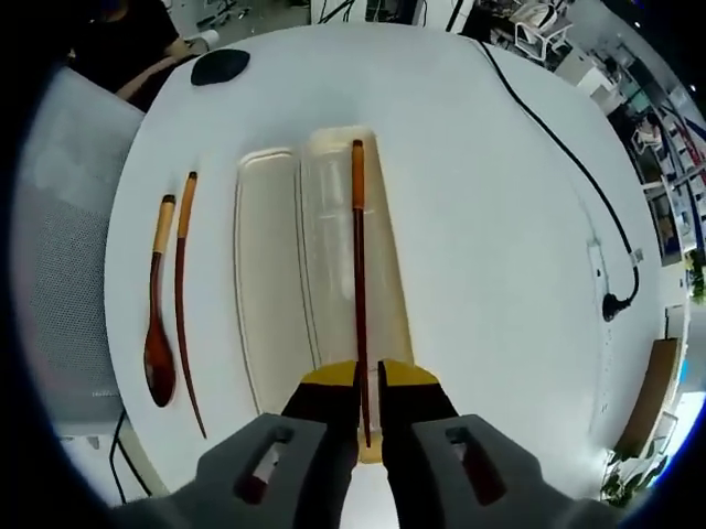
the beige cutlery case seen at (338,219) depth: 16 cm
farther from viewpoint the surface at (245,117) vs the surface at (365,330): The surface at (245,117)
distance camera to the surface at (545,335): 16 cm
front-most of the surface at (543,297), the surface at (458,406): The surface at (458,406)
lens-to-surface at (322,243) distance: 16 cm
the beige cutlery case seen at (338,219) to the surface at (245,117) dist: 16 cm
est. distance the surface at (545,335) to the surface at (322,243): 22 cm
